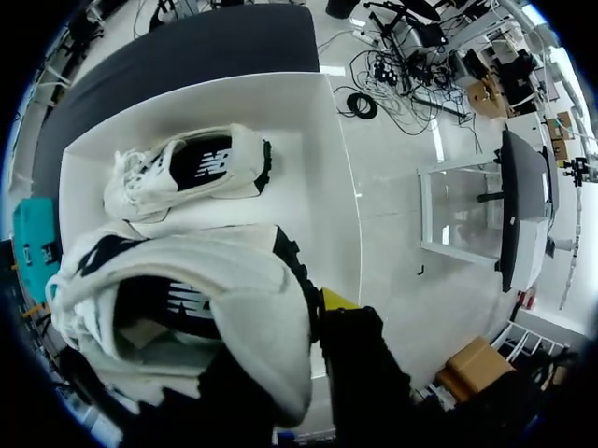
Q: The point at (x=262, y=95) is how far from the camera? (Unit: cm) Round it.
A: approximately 17 cm
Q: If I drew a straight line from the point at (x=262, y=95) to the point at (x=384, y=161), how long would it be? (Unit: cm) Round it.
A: approximately 112 cm
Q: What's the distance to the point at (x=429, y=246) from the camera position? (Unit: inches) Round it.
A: approximately 44 in
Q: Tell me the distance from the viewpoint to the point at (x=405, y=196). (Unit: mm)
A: approximately 1159 mm
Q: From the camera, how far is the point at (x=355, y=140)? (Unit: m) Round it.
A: approximately 1.08 m
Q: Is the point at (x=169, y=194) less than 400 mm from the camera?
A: yep
